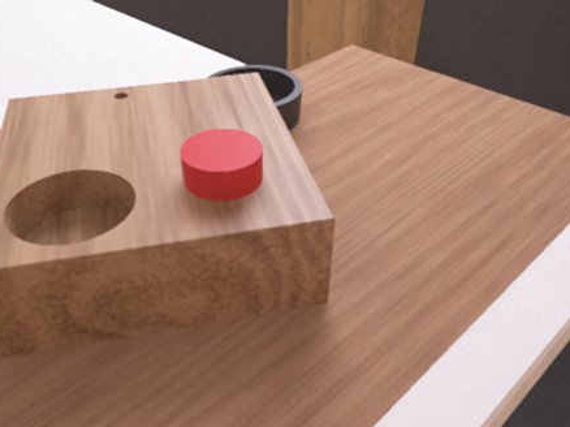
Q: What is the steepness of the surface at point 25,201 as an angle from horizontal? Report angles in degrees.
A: 90
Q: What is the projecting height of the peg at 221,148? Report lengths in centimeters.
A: 1.5
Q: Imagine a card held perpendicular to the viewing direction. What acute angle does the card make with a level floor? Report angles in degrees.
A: 53
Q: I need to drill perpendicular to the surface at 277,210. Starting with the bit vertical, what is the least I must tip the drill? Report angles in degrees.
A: 0
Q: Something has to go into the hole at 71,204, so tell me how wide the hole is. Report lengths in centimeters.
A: 5.4
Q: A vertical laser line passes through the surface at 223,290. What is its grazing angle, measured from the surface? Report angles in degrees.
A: 0
